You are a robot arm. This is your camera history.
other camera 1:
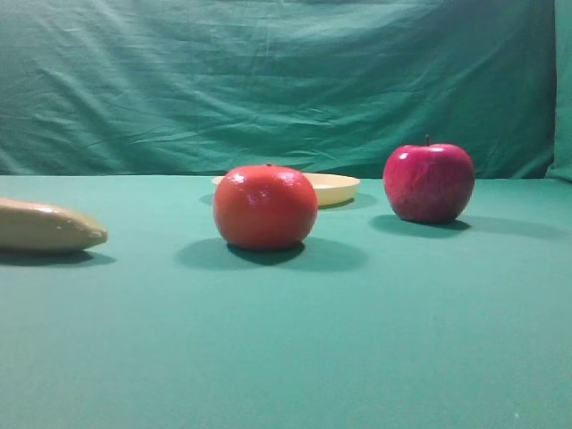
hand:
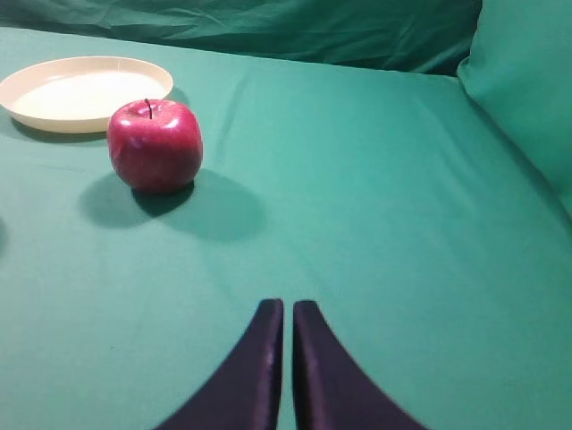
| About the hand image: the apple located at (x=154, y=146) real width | 7.2 cm |
